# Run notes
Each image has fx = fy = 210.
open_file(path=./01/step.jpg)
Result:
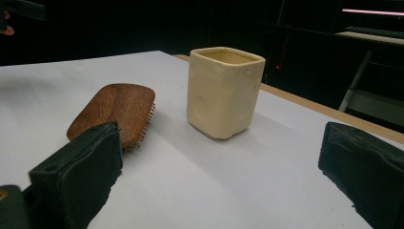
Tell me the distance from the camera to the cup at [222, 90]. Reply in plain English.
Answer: The cup at [222, 90] is at a depth of 24.9 centimetres.
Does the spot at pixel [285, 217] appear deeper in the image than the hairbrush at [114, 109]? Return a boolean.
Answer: false
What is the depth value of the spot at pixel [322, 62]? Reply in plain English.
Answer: The camera's distance to the spot at pixel [322, 62] comes out to 140.6 centimetres.
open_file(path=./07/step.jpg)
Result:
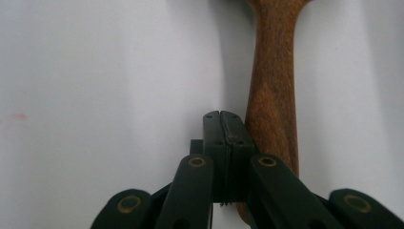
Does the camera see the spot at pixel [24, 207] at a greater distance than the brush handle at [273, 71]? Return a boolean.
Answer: true
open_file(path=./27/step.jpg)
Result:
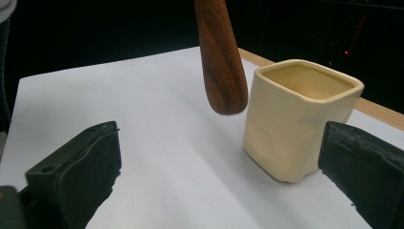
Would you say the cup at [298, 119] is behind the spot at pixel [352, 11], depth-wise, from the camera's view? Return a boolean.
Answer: false
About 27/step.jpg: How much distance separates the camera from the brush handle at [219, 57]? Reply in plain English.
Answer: The camera is separated from the brush handle at [219, 57] by 13.6 centimetres.
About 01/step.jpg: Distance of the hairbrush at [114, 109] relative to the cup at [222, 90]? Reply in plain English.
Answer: The vector from the cup at [222, 90] to the hairbrush at [114, 109] has a length of 13.3 centimetres.
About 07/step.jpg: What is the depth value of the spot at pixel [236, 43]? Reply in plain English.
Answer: The spot at pixel [236, 43] appears at a camera distance of 11.9 centimetres.
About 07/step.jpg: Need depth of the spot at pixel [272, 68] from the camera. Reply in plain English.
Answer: The spot at pixel [272, 68] appears at a camera distance of 8.2 centimetres.
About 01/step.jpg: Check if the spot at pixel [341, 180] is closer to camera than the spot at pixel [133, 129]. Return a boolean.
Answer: true
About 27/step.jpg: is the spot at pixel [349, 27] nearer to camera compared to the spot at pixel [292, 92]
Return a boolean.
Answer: false
